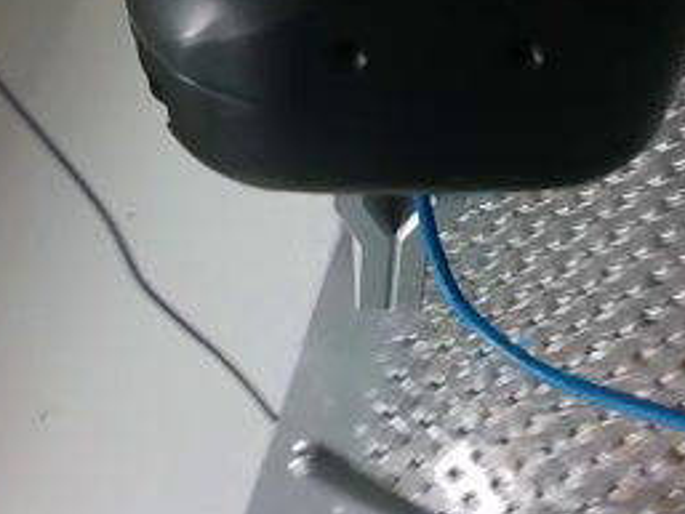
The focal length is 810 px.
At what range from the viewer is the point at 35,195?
1716 mm

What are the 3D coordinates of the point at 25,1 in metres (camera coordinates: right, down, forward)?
(-0.827, -0.667, 2.111)

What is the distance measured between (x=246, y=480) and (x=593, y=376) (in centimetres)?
91.6

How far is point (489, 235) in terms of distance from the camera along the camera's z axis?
422 mm

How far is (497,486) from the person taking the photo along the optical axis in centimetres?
36.2

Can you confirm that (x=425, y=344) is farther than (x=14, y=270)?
No

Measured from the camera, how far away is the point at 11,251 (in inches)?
65.58

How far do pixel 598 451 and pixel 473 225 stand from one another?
0.134 m

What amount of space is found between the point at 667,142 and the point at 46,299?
137.0 cm

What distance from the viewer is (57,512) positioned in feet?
4.332

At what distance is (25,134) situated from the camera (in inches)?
72.41

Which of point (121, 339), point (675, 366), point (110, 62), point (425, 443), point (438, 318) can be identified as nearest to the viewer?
point (675, 366)

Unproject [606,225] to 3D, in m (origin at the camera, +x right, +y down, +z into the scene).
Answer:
(0.128, -0.016, 0.398)

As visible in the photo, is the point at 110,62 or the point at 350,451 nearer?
the point at 350,451

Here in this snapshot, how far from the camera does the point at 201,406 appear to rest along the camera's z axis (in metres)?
1.289

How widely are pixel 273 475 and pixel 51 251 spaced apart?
1325 millimetres

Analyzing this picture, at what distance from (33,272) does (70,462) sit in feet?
1.429

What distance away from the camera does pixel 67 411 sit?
55.25 inches

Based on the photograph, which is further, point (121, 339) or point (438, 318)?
point (121, 339)

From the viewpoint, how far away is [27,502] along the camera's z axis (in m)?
1.355

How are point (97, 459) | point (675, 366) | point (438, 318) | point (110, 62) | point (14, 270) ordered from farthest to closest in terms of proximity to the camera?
point (110, 62) > point (14, 270) > point (97, 459) > point (438, 318) > point (675, 366)

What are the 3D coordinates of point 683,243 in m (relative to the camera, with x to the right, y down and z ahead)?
(0.157, -0.006, 0.377)

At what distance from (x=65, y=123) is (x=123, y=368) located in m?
0.679
